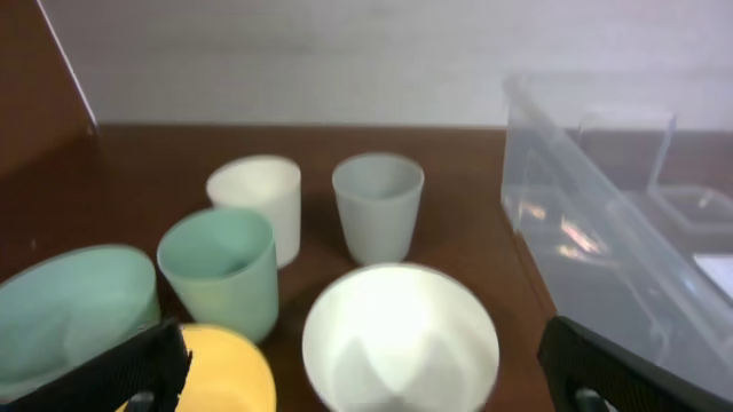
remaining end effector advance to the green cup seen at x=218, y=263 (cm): 17.6
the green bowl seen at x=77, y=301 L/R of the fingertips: left
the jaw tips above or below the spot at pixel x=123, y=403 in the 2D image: above
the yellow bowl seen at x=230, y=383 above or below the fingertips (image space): below
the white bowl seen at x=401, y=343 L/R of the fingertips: right
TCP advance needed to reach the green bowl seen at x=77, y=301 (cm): 16.3
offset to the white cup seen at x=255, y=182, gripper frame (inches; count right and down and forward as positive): -4.2, 2.4, 10.0
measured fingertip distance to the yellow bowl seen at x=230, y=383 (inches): 7.5
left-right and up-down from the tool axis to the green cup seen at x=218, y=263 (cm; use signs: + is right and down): -12.0, 10.0
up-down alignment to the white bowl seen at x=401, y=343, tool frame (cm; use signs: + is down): 14.0
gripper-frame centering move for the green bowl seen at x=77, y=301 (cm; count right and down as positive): -23.6, 12.9
